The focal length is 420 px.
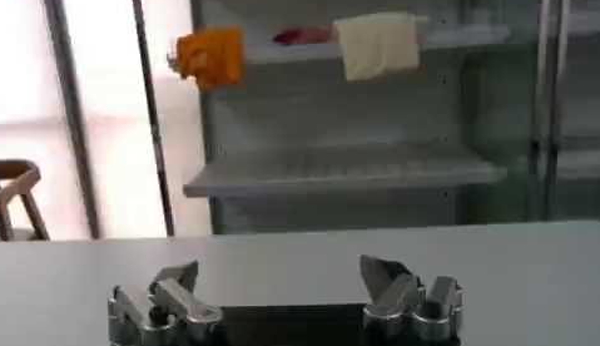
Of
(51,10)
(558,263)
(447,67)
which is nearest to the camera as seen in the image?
(558,263)

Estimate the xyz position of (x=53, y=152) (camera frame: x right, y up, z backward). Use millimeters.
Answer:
(-1178, 99, -1895)

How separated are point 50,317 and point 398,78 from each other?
50.76 inches

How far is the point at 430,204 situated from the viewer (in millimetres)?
1534

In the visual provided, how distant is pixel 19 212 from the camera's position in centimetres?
195.3

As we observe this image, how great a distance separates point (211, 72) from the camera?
1117mm

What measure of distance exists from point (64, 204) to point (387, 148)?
1.559 m

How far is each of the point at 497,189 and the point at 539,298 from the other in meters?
0.901

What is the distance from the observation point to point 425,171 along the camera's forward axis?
1189 mm

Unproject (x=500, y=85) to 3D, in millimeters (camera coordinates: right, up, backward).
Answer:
(580, 253, -1249)

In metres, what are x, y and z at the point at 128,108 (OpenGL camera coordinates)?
(-0.765, 0.287, -1.800)

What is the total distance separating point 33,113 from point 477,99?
1891 millimetres

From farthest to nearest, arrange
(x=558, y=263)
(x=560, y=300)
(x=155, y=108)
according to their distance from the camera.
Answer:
1. (x=155, y=108)
2. (x=558, y=263)
3. (x=560, y=300)

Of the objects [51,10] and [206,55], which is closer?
[206,55]

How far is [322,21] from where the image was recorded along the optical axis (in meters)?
1.475

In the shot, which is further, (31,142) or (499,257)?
(31,142)

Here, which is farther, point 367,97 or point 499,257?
point 367,97

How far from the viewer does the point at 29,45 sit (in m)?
1.783

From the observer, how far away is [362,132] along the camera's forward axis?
1.518 metres

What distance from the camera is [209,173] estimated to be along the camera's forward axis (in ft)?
4.344

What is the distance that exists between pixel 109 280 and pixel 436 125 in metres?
1.250

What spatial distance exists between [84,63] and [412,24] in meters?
1.422

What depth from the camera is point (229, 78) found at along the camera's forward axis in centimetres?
111.7
